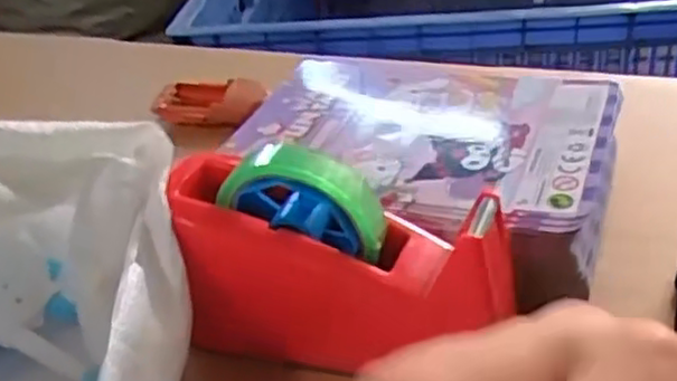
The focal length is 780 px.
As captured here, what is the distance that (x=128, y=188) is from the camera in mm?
427

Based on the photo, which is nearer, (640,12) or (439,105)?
(439,105)

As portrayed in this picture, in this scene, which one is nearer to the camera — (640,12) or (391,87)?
(391,87)

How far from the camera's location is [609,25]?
85.4 cm

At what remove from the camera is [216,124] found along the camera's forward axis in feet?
2.255

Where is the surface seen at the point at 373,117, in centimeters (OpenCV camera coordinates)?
(2.4, -5.1, 54.5)

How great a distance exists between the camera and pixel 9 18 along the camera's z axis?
2121 mm

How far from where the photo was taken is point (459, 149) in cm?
50.6

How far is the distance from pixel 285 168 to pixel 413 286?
0.291ft

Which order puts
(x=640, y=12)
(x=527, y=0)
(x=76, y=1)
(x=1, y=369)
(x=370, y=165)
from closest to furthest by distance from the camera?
(x=1, y=369)
(x=370, y=165)
(x=640, y=12)
(x=527, y=0)
(x=76, y=1)

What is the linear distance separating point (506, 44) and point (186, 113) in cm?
39.3

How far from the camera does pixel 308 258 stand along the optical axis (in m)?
0.406

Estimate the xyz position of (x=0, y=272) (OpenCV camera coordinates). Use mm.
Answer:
(-192, 47, 455)

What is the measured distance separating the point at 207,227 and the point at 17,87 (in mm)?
604

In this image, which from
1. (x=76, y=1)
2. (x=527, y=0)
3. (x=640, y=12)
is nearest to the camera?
(x=640, y=12)

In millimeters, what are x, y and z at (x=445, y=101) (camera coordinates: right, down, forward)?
(75, -63, 547)

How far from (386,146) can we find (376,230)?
0.121 meters

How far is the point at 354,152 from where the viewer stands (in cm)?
52.7

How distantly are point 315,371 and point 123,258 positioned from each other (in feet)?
0.398

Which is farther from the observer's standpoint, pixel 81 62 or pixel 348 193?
pixel 81 62

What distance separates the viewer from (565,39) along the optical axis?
2.872ft

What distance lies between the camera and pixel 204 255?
16.73 inches
